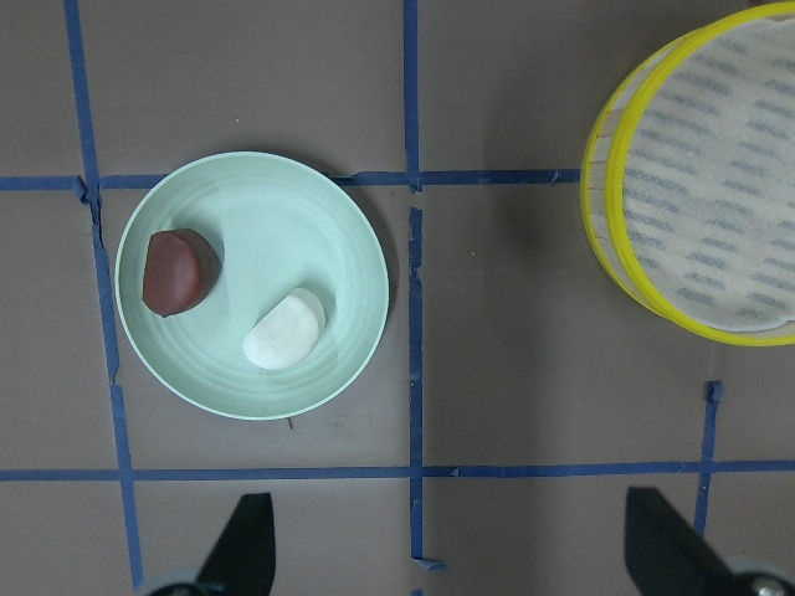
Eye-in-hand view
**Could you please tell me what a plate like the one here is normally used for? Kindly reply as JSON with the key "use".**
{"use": "serving or holding food"}

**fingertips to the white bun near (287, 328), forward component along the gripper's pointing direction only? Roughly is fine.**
10 inches.

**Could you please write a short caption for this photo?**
A brown piece and a white piece sit on a pale green plate, on a grey surface marked with blue tape.

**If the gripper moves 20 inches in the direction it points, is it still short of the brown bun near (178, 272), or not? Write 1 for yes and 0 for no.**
0

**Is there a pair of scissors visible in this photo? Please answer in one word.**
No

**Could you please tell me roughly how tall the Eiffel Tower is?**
About 330 metres

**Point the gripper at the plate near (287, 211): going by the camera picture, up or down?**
Up.

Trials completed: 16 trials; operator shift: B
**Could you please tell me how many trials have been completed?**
16 trials have been completed.

